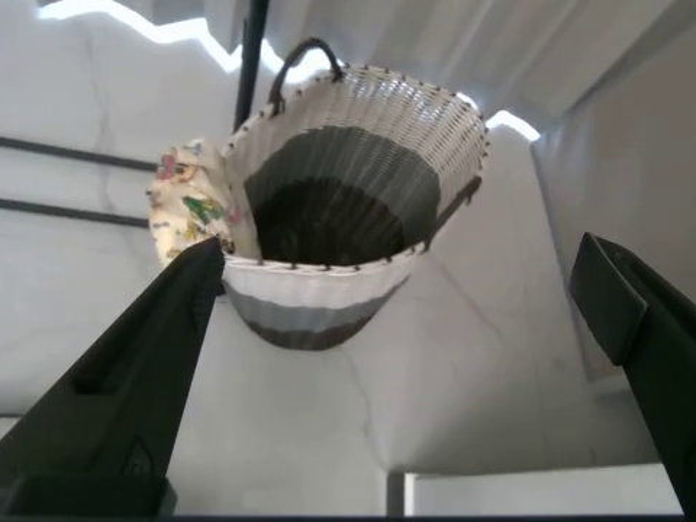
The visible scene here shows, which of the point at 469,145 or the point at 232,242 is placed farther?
the point at 469,145

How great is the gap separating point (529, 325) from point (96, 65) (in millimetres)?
1245

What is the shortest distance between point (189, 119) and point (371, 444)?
0.858 metres

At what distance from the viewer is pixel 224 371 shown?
36.69 inches

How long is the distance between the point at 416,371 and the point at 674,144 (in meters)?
0.822

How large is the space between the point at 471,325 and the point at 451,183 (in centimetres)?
44.0

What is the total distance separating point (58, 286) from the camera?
0.911 m

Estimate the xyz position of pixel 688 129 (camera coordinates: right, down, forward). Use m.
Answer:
(0.801, -0.309, 1.060)

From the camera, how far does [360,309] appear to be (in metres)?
0.766

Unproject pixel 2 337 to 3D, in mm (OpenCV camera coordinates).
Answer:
(-618, 136, 849)

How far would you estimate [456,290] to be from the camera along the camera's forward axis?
1.180 m

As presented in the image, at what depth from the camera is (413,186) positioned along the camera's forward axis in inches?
38.08

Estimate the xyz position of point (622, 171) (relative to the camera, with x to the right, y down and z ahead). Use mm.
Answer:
(725, -235, 1199)

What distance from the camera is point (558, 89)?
4.419ft

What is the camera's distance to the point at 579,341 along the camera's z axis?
1224 millimetres

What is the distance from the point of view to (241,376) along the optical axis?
93.8cm

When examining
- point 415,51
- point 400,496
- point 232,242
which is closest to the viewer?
point 232,242

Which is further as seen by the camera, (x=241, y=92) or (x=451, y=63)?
(x=451, y=63)

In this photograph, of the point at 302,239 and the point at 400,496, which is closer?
the point at 400,496

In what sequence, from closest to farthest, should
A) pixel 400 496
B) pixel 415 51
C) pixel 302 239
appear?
pixel 400 496
pixel 302 239
pixel 415 51

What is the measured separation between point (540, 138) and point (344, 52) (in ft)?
2.257

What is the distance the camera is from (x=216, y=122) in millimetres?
1160

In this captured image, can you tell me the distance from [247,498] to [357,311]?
1.358 feet
